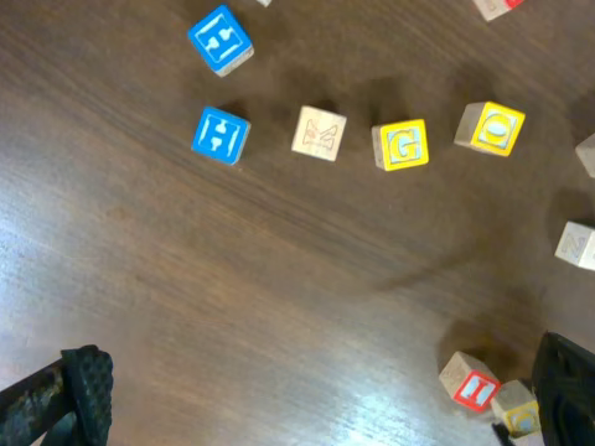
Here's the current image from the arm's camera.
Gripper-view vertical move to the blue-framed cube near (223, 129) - up
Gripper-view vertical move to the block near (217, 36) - up
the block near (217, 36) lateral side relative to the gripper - left
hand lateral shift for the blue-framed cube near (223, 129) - left: 0.057 m
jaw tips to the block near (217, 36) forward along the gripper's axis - 0.207 m
